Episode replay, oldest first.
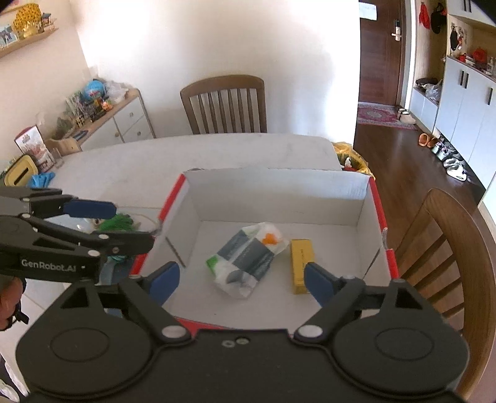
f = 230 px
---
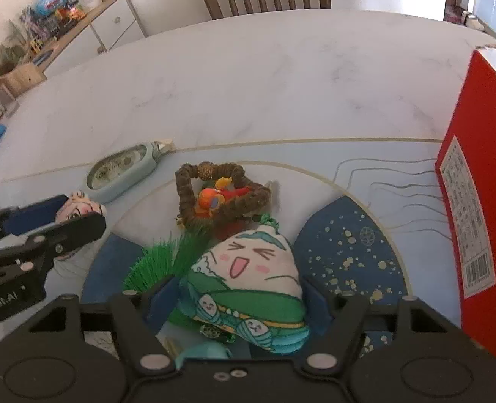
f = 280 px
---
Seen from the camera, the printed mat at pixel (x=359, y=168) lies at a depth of 20.4 centimeters.
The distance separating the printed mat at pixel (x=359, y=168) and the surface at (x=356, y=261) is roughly 7.4 centimeters.
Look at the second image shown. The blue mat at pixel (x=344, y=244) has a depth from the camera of 17.7 centimeters.
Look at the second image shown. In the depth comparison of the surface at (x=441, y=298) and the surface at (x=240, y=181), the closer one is the surface at (x=441, y=298).
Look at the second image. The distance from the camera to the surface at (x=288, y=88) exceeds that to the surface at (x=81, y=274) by 6.0 centimeters.
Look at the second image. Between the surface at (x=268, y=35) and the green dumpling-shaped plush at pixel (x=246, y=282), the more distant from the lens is the surface at (x=268, y=35).
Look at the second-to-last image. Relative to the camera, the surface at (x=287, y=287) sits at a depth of 30.0 centimeters.
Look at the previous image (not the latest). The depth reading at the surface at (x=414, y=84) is 184.6 centimeters.
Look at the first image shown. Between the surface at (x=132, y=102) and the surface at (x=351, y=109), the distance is 126.9 centimeters.
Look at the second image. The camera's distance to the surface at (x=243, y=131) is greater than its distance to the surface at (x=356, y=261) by 8.0 centimeters.
